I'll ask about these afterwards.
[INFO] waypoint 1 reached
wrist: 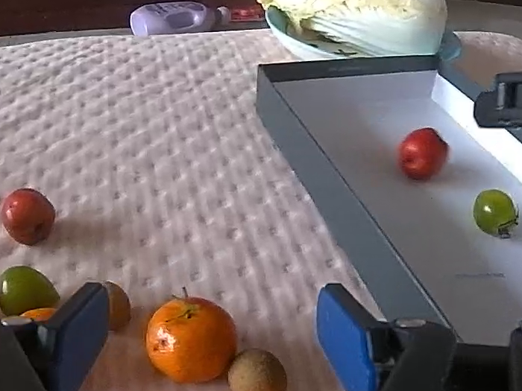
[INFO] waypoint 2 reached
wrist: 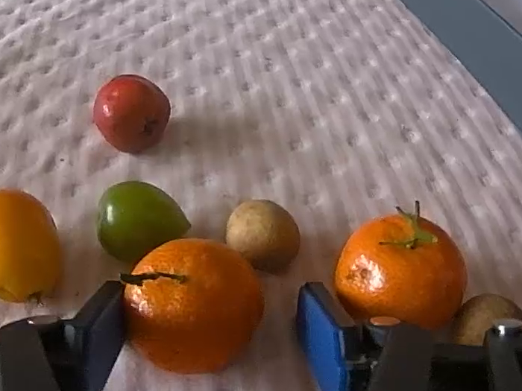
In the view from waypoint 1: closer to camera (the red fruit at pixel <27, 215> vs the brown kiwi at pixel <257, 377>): the brown kiwi
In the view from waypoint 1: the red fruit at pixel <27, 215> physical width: 34 mm
